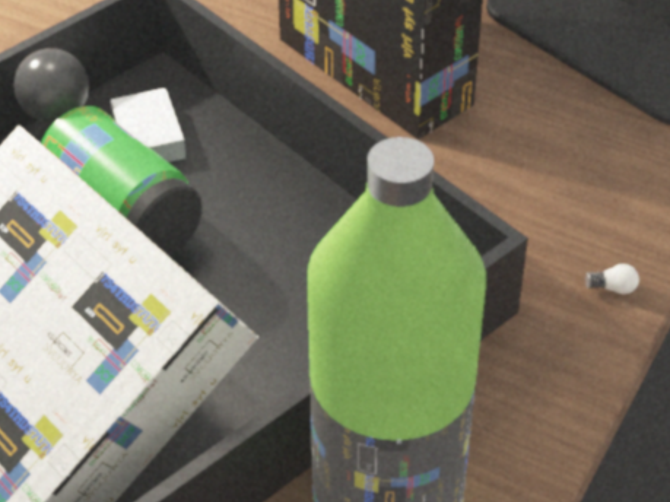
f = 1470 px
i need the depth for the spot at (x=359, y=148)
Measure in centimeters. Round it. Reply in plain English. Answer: It's roughly 105 cm from the lens.
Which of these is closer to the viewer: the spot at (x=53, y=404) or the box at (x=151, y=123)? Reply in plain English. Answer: The spot at (x=53, y=404), it seems.
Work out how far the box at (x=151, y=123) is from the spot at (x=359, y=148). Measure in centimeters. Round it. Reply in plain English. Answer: approx 18 cm
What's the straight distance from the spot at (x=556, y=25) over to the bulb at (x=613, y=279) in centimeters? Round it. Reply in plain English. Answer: They're about 29 cm apart.
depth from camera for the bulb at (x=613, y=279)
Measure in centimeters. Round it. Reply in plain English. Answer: 102 cm.
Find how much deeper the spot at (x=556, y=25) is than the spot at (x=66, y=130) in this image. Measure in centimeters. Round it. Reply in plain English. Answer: It's 17 cm farther away.
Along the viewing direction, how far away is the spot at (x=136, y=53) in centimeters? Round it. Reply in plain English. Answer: 119 cm, roughly.
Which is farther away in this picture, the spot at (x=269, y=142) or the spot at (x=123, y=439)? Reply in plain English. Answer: The spot at (x=269, y=142), it's more distant.
